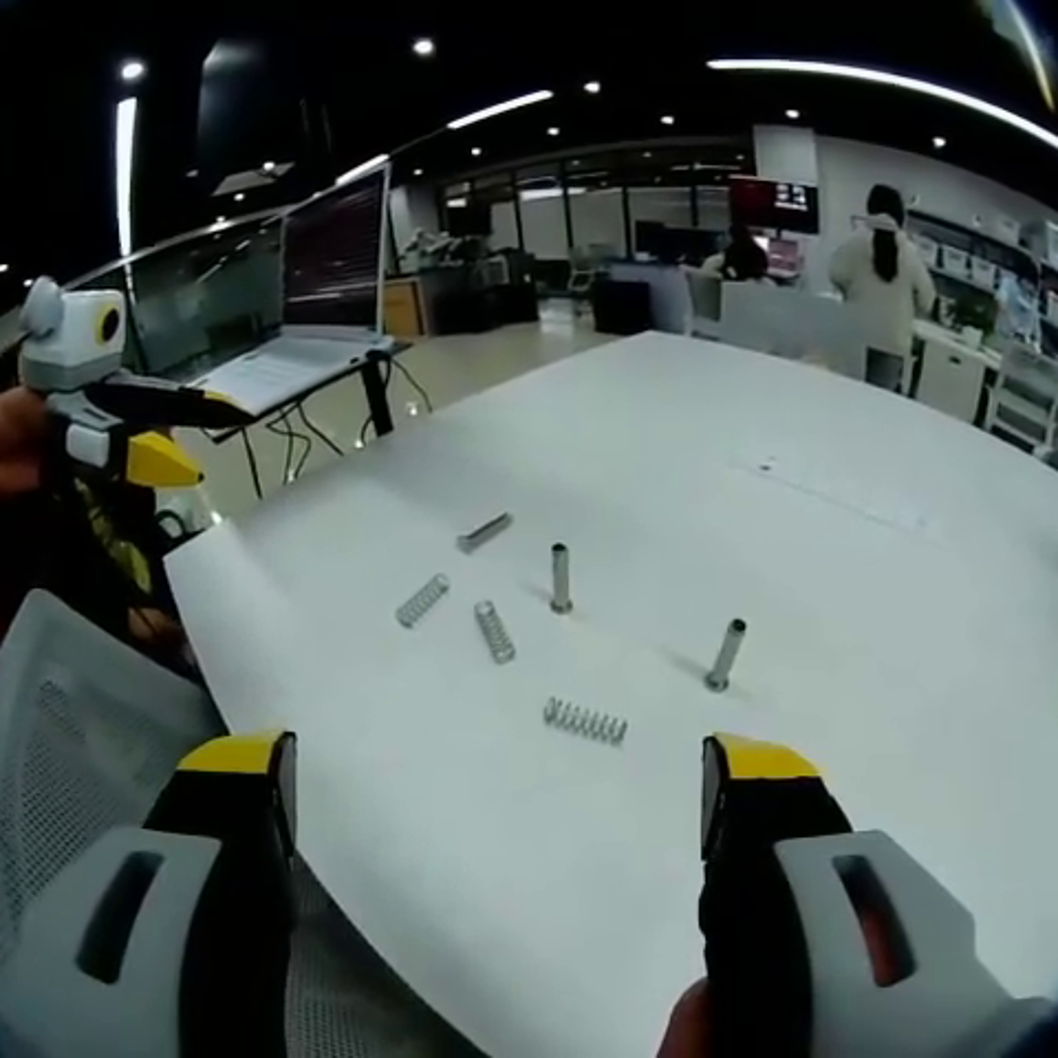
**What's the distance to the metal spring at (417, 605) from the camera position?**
Around 377 millimeters.

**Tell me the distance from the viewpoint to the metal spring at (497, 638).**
Around 334 millimeters.

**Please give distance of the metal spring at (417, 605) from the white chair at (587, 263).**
Around 5518 millimeters.

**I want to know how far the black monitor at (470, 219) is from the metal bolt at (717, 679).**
Around 5964 millimeters.

